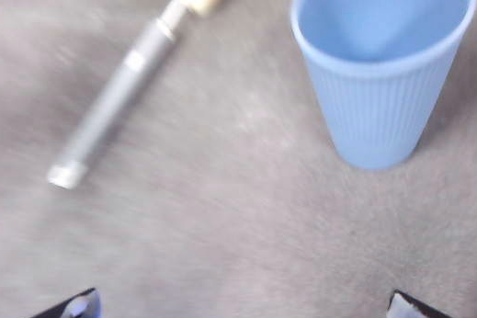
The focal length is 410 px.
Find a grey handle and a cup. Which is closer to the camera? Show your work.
Grey handle: pixel (152, 46), depth ≈ 36.7 cm
Cup: pixel (379, 55), depth ≈ 26.8 cm
Comparison: 26.8 < 36.7
Answer: cup
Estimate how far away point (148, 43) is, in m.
0.369
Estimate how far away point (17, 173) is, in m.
0.367
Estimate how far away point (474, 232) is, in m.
0.251
